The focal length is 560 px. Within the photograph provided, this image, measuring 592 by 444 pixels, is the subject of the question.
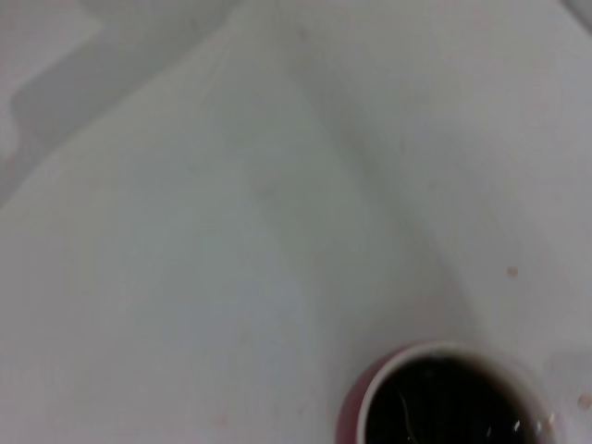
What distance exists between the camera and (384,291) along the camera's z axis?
1.076 feet

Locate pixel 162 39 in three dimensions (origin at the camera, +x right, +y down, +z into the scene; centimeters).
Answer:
(-10.0, -13.2, 40.4)

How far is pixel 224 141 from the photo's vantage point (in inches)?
14.57

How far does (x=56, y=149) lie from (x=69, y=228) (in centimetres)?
5.9

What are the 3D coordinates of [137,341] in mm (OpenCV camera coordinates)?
(-93, 67, 319)

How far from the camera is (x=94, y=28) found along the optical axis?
41.0 cm

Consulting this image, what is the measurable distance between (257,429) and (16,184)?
21.7 cm

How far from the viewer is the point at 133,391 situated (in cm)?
30.8

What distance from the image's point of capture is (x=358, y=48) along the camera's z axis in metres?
0.40

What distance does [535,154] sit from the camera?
0.36 metres

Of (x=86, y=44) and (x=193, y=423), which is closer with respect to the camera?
(x=193, y=423)

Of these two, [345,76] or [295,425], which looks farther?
[345,76]

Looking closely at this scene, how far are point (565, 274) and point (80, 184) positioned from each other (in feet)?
0.99

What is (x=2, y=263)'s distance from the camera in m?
0.34

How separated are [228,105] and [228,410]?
0.20 meters

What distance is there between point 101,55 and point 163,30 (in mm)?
47

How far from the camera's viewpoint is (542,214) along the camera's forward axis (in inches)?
13.59

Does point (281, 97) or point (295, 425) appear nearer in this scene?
point (295, 425)

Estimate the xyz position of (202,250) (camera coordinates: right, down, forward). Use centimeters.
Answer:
(-6.1, 1.6, 34.0)

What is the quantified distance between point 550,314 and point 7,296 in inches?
12.35

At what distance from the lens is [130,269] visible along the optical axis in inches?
13.24
